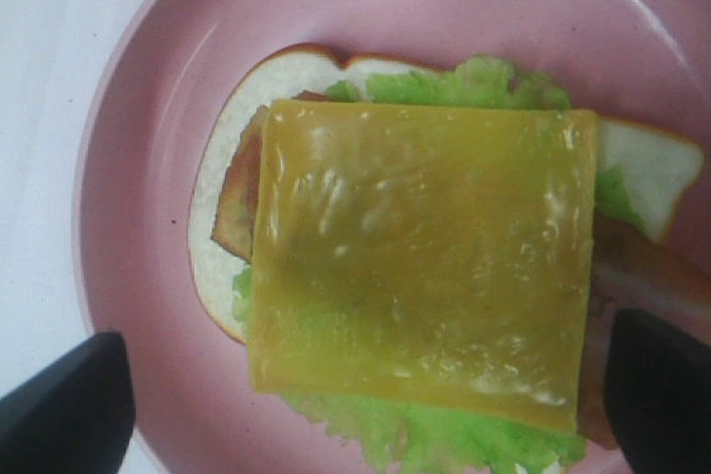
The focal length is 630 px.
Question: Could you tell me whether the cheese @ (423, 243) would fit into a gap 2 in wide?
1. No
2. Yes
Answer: 1

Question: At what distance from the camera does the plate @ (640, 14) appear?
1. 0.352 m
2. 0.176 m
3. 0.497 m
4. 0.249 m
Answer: 2

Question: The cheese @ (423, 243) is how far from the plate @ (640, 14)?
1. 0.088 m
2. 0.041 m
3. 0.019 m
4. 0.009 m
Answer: 1

